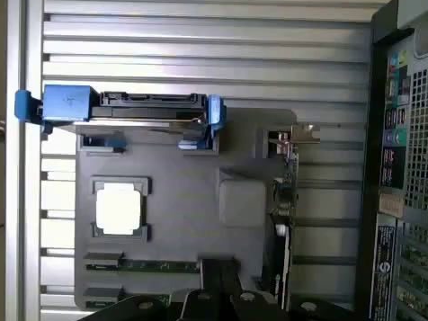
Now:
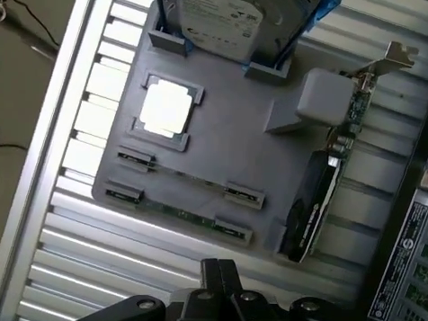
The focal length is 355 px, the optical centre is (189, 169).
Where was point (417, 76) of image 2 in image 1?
[349, 102]
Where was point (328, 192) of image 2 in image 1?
[285, 259]
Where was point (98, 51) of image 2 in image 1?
[42, 169]
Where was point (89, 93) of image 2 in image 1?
[46, 211]
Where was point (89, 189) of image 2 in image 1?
[72, 298]
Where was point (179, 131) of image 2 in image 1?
[137, 227]
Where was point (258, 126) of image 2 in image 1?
[210, 197]
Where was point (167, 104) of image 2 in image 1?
[118, 205]
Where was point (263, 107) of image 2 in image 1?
[209, 178]
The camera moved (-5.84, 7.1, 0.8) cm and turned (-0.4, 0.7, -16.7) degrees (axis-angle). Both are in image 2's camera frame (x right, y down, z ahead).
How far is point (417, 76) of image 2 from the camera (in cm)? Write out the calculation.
Match in image 1: (349, 102)
Lens distortion: small
With the camera's turn undone = (349, 102) rotated by (0.4, -0.7, 16.7) degrees = (357, 148)
Disparity in y = 148 - 76 = 72 px
Pixels from centre = 148 - 169 = -21 px
Depth = (focal length · move down - pixels from centre · move ahead) / disparity = (355 · 7.1 - (-21) · 0.8) / 72 = (2520.5 - (-16.8)) / 72 = 2537.3 / 72 = 35.2 cm
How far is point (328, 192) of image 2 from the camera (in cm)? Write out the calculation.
Match in image 1: (285, 259)
Lens distortion: small
With the camera's turn undone = (285, 259) rotated by (0.4, -0.7, 16.7) degrees = (251, 279)
Disparity in y = 279 - 192 = 87 px
Pixels from centre = 279 - 169 = 110 px
Depth = (focal length · move down - pixels from centre · move ahead) / disparity = (355 · 7.1 - 110 · 0.8) / 87 = (2520.5 - 88) / 87 = 2432.5 / 87 = 28.0 cm
